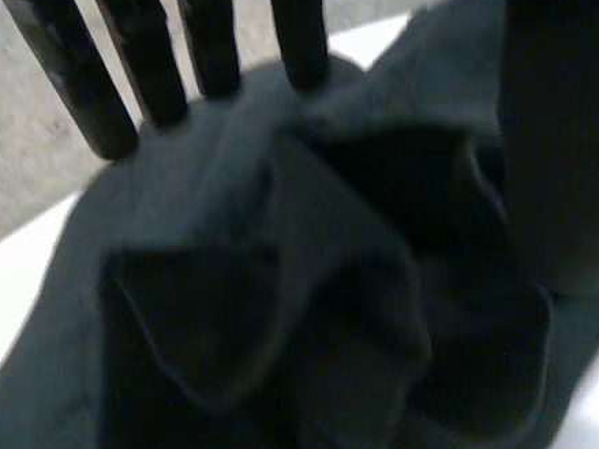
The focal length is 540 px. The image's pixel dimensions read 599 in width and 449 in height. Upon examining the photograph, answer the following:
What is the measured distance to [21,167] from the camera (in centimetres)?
60.3

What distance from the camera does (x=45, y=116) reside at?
0.62m

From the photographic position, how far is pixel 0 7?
0.58m

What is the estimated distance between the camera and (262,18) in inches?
32.39
